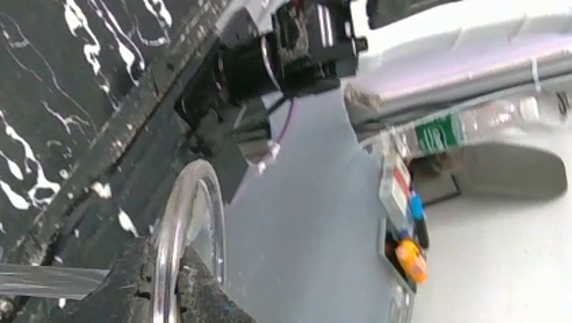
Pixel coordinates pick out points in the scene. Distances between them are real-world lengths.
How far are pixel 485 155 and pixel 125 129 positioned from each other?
9.831 feet

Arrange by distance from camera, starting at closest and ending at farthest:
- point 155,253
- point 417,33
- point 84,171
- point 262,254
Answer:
point 155,253 → point 84,171 → point 417,33 → point 262,254

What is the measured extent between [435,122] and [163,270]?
88.7 centimetres

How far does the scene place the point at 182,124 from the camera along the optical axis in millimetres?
548

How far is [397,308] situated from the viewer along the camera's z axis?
36.93 inches

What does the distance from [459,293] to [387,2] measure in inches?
112.39

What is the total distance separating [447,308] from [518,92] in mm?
2124

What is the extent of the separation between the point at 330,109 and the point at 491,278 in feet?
7.313

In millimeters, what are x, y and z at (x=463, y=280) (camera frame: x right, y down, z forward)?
(800, 550, 2885)

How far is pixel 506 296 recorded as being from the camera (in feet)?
8.999

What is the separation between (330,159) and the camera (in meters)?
0.829

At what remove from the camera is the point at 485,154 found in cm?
325.1

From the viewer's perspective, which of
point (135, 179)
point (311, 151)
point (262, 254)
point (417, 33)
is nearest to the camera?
point (135, 179)

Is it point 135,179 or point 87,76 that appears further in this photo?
point 135,179

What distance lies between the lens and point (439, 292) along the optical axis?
2.900 m

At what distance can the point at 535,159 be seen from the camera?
315.6cm

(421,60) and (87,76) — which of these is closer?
(87,76)

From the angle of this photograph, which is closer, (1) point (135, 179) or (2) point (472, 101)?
(1) point (135, 179)

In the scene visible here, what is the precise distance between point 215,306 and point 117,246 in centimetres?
37.2

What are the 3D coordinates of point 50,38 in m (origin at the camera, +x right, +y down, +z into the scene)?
(-0.176, -0.093, 0.420)

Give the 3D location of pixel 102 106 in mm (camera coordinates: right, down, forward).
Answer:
(-146, -44, 455)

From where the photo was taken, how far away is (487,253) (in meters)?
2.946

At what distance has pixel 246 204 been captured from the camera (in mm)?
617
